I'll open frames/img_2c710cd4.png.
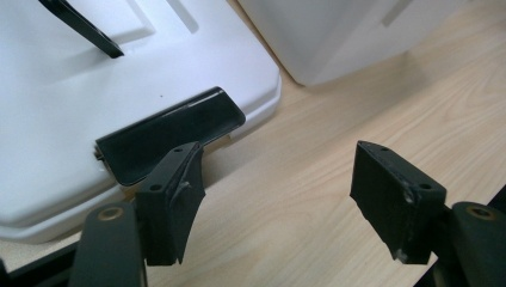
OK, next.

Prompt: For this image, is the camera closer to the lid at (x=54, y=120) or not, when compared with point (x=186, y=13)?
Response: Yes.

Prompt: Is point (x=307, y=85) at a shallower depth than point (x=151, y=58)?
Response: No.

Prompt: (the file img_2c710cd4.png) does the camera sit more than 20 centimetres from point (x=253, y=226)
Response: No.

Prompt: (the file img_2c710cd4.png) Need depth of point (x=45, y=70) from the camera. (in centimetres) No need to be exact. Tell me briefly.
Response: Approximately 13 centimetres.

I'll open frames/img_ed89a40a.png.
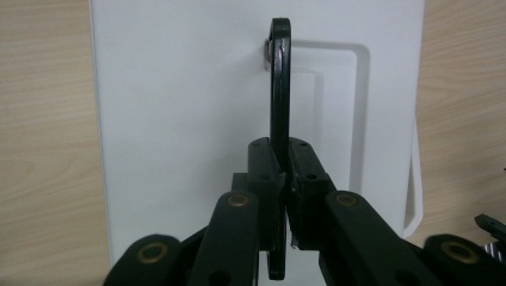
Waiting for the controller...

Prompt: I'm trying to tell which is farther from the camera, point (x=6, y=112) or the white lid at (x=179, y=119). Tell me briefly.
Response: Point (x=6, y=112) is deeper.

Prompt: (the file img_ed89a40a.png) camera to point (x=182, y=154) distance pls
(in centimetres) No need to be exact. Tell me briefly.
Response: I'd say 17 centimetres.

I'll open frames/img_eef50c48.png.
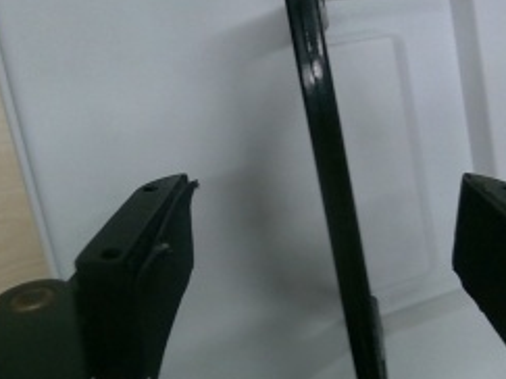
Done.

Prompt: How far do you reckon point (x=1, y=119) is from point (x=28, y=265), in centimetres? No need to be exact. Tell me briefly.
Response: About 8 centimetres apart.

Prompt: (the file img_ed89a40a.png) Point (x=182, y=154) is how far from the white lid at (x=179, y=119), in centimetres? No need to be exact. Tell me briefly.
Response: 2 centimetres

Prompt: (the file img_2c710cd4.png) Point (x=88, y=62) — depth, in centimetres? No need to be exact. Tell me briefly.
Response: Depth: 14 centimetres.

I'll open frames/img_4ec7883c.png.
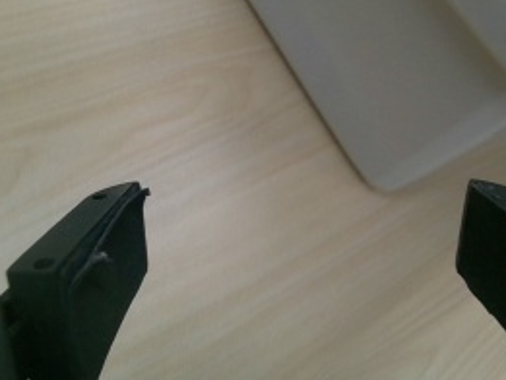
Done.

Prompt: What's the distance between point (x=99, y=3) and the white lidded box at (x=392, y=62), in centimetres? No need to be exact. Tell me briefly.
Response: Approximately 16 centimetres.

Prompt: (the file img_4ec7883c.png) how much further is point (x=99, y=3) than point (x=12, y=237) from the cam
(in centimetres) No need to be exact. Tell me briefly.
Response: It's 5 centimetres farther away.

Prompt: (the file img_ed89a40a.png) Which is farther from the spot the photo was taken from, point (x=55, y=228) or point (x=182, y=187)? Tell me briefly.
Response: Point (x=55, y=228) is the farther one.

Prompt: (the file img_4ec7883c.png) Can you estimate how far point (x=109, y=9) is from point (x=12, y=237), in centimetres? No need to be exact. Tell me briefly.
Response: Just about 13 centimetres.

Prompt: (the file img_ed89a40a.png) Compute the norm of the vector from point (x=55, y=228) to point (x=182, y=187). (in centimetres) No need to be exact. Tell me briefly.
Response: My estimate is 22 centimetres.

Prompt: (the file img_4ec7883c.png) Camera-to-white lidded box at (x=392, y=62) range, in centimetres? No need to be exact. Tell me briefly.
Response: I'd estimate 18 centimetres.

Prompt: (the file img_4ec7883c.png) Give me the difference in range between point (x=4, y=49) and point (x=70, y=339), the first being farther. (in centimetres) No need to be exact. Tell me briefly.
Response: Approximately 14 centimetres.

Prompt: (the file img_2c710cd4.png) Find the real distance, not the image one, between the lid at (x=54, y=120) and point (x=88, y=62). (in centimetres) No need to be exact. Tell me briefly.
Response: Somewhere around 4 centimetres.

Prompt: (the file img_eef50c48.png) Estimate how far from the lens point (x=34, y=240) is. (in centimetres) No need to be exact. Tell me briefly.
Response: About 26 centimetres from the camera.

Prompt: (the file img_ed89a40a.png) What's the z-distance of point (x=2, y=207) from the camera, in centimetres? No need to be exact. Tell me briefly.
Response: About 28 centimetres from the camera.

